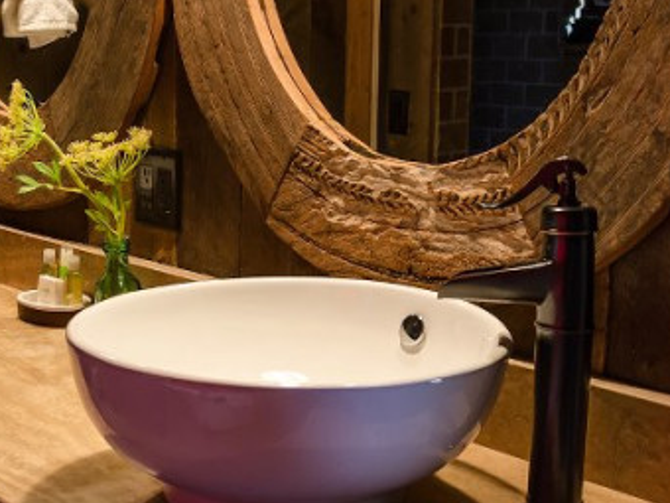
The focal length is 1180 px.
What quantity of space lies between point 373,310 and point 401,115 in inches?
10.6

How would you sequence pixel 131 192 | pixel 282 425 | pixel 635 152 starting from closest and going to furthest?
1. pixel 282 425
2. pixel 635 152
3. pixel 131 192

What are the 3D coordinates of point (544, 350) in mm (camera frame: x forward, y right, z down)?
(1100, 185, 88)

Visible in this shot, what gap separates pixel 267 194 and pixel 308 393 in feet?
2.35

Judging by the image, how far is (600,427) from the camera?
124 cm

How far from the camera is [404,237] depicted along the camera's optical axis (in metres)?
1.44

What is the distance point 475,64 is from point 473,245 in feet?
0.67

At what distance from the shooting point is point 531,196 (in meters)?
1.31

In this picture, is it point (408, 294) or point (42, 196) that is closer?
point (408, 294)

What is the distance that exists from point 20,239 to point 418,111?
0.95 metres

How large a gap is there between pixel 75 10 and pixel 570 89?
1.03 metres

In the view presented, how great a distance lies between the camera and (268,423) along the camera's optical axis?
3.04ft

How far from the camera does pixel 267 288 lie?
1364 millimetres

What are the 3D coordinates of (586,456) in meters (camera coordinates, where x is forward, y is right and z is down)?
(1.26, 0.25, 0.21)

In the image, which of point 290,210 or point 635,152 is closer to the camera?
point 635,152

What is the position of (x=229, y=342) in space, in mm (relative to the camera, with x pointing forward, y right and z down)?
(1349, -121, 104)

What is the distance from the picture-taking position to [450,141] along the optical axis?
1407 mm

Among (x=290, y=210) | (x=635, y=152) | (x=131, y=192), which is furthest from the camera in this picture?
(x=131, y=192)

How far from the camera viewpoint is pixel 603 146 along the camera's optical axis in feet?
4.04

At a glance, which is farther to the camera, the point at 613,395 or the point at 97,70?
the point at 97,70

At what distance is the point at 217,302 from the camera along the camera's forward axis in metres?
1.35

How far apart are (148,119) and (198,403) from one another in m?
0.99

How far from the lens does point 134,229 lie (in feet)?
6.18
